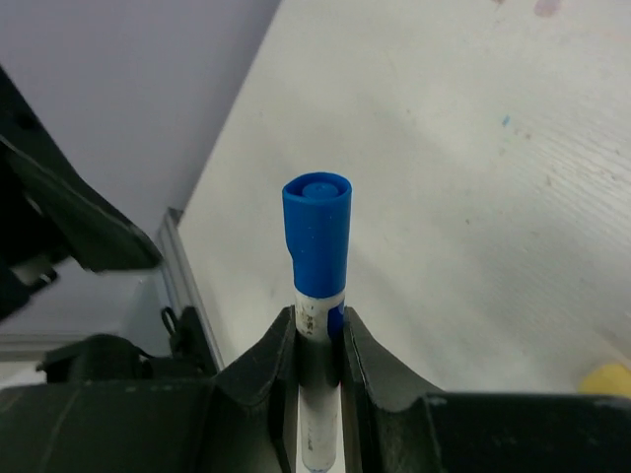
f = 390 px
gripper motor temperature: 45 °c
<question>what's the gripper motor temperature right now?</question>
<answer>the gripper motor is at 45 °c.</answer>
<question>How much distance separates the camera from pixel (95,26)?</question>
<answer>43.4 centimetres</answer>
<question>Along the camera's optical axis, how much farther is pixel (215,325) than pixel (480,268)?</question>
<answer>23.4 centimetres</answer>
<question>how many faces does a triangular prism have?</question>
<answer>a triangular prism has five faces.</answer>
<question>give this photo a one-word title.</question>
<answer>grasp</answer>
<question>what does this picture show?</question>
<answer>a dark gripper is holding a white, pen-like object with a blue top over a pale, lightly marked table.</answer>
<question>What's farther from the viewpoint: pixel (175,168) or the cap at (315,232)?</question>
<answer>pixel (175,168)</answer>
<question>Distance, the cap at (315,232) to pixel (175,168)?</question>
<answer>55.2 centimetres</answer>
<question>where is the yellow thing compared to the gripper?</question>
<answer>it's on the table at the right edge of the photo, just above the gripper's right jaw.</answer>
